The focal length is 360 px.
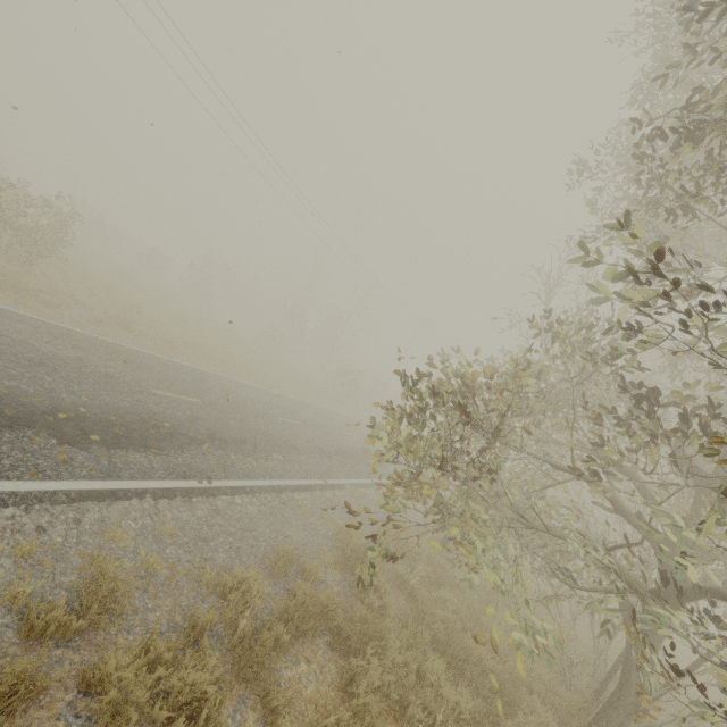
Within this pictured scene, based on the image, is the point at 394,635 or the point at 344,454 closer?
the point at 394,635

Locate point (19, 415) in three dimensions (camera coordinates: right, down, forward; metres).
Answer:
(-5.34, 0.80, 5.64)

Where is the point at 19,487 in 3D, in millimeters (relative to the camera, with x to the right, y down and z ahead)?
(-4291, 1553, 4539)

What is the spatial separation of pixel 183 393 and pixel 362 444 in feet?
31.6

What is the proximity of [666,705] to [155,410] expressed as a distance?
15005 millimetres

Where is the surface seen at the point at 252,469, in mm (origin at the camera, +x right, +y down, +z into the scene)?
(-2635, 2527, 8648)

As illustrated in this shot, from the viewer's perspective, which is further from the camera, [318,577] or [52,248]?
[52,248]

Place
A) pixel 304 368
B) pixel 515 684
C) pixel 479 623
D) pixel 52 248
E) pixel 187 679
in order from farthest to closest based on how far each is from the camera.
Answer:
1. pixel 304 368
2. pixel 52 248
3. pixel 479 623
4. pixel 515 684
5. pixel 187 679

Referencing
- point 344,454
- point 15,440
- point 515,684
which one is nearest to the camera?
point 15,440

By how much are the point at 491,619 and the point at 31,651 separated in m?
8.02

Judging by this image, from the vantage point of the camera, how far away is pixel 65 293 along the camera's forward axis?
12.6 m

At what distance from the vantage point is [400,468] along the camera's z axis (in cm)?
1811

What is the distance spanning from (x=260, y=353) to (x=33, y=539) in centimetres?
2271

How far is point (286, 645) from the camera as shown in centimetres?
486

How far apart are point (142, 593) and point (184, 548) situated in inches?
41.4

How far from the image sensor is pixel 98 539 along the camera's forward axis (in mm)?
4699

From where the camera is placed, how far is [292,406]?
56.1 ft

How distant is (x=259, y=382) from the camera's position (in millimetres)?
19156

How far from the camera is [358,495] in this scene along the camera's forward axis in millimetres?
11672

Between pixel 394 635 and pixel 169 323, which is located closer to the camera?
pixel 394 635
